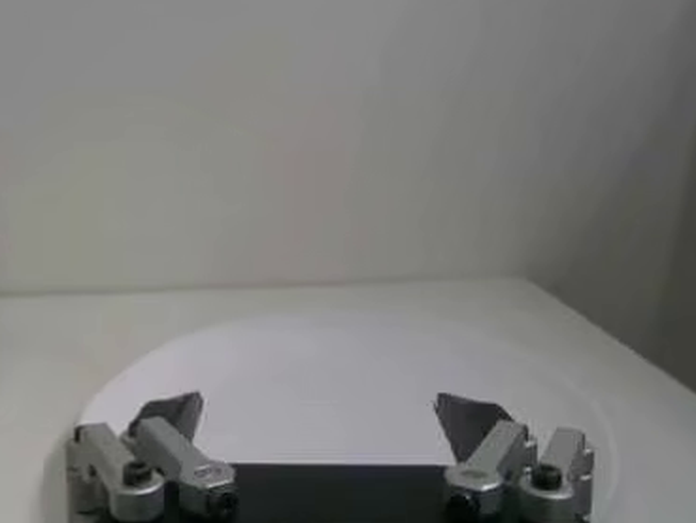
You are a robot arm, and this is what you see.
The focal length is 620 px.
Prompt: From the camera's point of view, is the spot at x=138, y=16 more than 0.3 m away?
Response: yes

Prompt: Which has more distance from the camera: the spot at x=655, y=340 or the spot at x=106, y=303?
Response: Of the spot at x=106, y=303 and the spot at x=655, y=340, the more distant from the viewpoint is the spot at x=655, y=340.

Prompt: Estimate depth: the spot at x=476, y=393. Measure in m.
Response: From where the picture was taken, the spot at x=476, y=393 is about 0.446 m away.

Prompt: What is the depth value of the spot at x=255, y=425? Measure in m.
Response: From the lens, the spot at x=255, y=425 is about 0.404 m away.

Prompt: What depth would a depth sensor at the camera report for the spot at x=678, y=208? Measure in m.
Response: The camera sees the spot at x=678, y=208 at a depth of 0.726 m.

